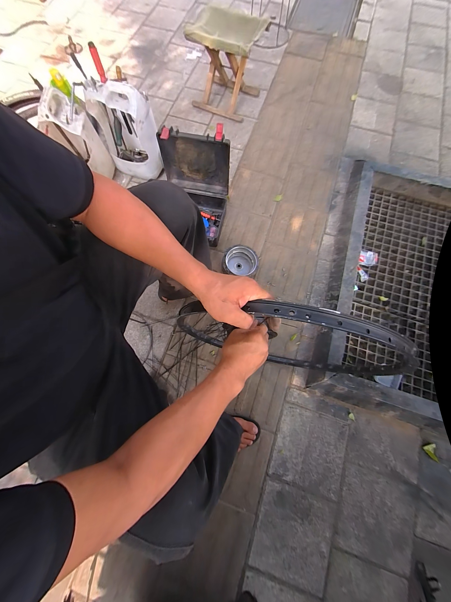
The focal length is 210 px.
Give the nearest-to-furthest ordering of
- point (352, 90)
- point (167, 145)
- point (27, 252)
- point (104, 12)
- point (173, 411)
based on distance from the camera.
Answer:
1. point (27, 252)
2. point (173, 411)
3. point (167, 145)
4. point (352, 90)
5. point (104, 12)

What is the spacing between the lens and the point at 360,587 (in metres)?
0.62

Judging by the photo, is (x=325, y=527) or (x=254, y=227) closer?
(x=325, y=527)

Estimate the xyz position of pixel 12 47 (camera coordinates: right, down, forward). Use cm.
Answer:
(-136.6, -162.1, 133.9)

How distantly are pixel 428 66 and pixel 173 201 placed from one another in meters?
1.98

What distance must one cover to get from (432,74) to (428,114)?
33.4 centimetres

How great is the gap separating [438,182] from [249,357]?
4.178 ft

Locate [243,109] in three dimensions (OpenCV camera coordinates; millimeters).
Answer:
(104, -1079, 1181)

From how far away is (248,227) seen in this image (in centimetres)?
99.0

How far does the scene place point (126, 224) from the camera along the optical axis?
31.9cm

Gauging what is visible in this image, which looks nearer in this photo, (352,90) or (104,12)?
(352,90)

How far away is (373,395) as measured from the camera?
73.1cm

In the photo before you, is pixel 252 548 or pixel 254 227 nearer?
pixel 252 548

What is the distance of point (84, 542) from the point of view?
0.656ft

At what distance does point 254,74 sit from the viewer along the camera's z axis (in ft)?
4.19

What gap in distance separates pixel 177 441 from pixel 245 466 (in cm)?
57.2

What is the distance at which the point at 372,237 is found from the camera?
3.336ft

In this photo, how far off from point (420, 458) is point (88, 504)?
1006mm

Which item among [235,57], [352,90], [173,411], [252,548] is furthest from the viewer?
[352,90]

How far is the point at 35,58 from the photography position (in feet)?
4.35

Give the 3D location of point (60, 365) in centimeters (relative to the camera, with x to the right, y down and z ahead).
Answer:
(-18.9, 7.4, 23.9)

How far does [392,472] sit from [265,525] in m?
0.46

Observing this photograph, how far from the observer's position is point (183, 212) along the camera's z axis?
1.287 ft
